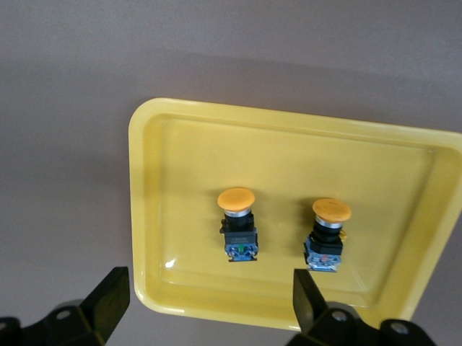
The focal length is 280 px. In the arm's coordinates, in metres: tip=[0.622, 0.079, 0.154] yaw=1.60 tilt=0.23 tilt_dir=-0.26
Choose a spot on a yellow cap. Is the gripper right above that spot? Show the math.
Yellow cap: pixel (234, 200)
Spot straight below the gripper: (231, 180)
Error right in the picture ≈ 0.005 m
Error up in the picture ≈ -0.014 m
Picture right, in the arm's axes = (cos(yaw), sin(yaw)) = (cos(1.60), sin(1.60)) = (-0.029, 1.000)
Picture up, in the arm's axes = (-sin(yaw), cos(yaw)) = (-1.000, -0.029)
Move = error right * picture right + error up * picture up = 0.005 * (-0.029, 1.000) + (-0.014) * (-1.000, -0.029) = (0.014, 0.005) m
Goal = tip + move = (0.622, 0.079) + (0.014, 0.005) = (0.636, 0.084) m
Length of the move = sqrt(0.014^2 + 0.005^2) = 0.015 m
Lined up (within 0.02 m)? 0.015 < 0.02, so yes
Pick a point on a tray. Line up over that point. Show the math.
Tray: pixel (397, 174)
Spot straight below the gripper: (231, 180)
Error right in the picture ≈ 0.177 m
Error up in the picture ≈ 0.011 m
Picture right, in the arm's axes = (cos(yaw), sin(yaw)) = (cos(1.60), sin(1.60)) = (-0.029, 1.000)
Picture up, in the arm's axes = (-sin(yaw), cos(yaw)) = (-1.000, -0.029)
Move = error right * picture right + error up * picture up = 0.177 * (-0.029, 1.000) + 0.011 * (-1.000, -0.029) = (-0.016, 0.177) m
Goal = tip + move = (0.622, 0.079) + (-0.016, 0.177) = (0.606, 0.256) m
Length of the move = sqrt((-0.016)^2 + 0.177^2) = 0.178 m
Lined up already (within 0.02 m)? 0.178 >= 0.02, so no
